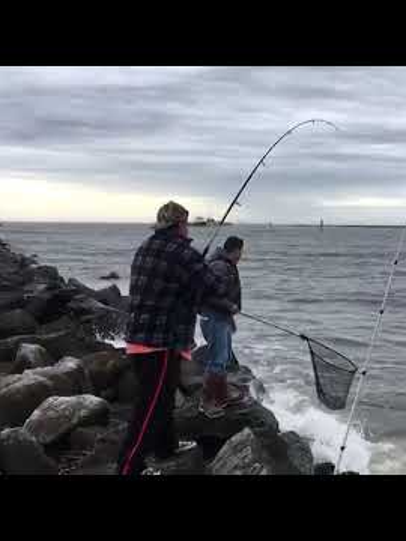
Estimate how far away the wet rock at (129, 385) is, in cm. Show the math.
Edge pixels: (132, 371), (123, 403)
Actual span ≈ 37.1 cm
Apparent span = √((132 − 123)² + (403 − 371)²) = 33 px
Focal length ≈ 630 px
Distance = focal length × actual span / apparent span = 630 × 37.1 / 33 = 708.3 cm
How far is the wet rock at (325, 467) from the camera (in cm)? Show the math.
Edge pixels: (313, 468), (335, 468)
Actual span ≈ 21.1 cm
Apparent span = 335 − 313 = 22 px
Distance = focal length × actual span / apparent span = 630 × 21.1 / 22 = 604.2 cm
